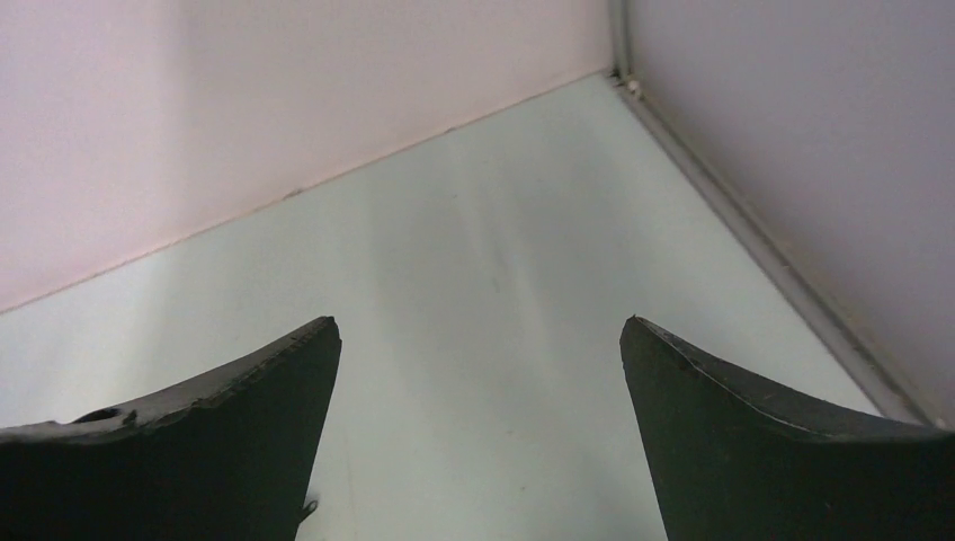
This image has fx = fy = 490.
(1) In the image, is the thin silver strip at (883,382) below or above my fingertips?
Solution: below
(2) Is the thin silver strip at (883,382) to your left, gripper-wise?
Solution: nope
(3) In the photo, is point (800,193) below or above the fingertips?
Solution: above
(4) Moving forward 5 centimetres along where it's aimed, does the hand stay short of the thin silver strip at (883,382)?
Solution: yep
